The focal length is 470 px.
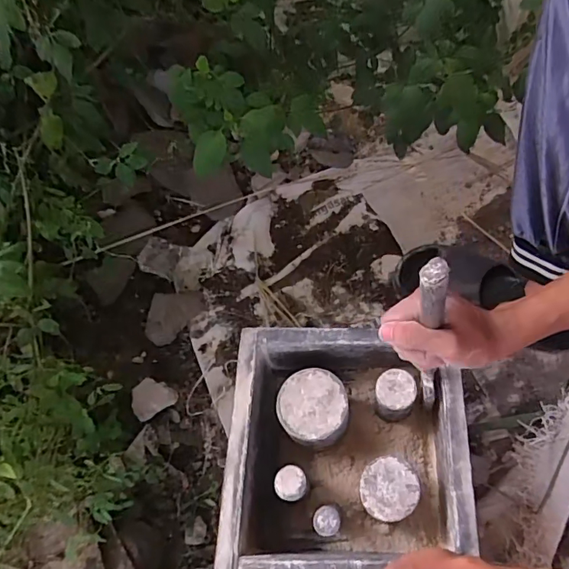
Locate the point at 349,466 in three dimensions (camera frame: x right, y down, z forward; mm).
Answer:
(77, 210, 539)

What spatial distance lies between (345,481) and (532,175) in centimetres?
39.0

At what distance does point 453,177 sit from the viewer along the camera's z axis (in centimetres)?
75.1

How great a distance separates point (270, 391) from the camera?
1.968ft

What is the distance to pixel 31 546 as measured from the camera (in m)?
0.556

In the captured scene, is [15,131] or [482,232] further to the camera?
[482,232]

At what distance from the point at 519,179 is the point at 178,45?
56.2cm

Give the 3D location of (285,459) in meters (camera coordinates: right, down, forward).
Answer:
(0.005, 0.202, 0.551)

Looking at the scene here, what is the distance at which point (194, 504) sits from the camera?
23.27 inches

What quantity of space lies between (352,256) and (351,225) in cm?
5.7

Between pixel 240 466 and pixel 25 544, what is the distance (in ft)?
0.855

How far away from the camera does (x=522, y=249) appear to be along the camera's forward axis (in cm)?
51.3

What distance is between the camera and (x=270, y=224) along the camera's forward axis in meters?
0.749

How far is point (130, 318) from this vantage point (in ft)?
2.278

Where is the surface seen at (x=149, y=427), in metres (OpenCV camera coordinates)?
(-0.167, 0.183, 0.637)

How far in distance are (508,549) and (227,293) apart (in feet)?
1.603

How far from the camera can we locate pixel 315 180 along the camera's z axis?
76.0 cm

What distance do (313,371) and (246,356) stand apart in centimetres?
7.5

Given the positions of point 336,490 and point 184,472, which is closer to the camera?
point 336,490

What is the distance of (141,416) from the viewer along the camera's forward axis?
62.7cm

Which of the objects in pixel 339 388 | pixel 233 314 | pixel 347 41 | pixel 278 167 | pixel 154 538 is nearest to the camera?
pixel 339 388

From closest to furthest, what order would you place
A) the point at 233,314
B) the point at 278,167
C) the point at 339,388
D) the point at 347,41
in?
the point at 339,388
the point at 233,314
the point at 278,167
the point at 347,41

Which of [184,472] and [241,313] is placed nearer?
[184,472]
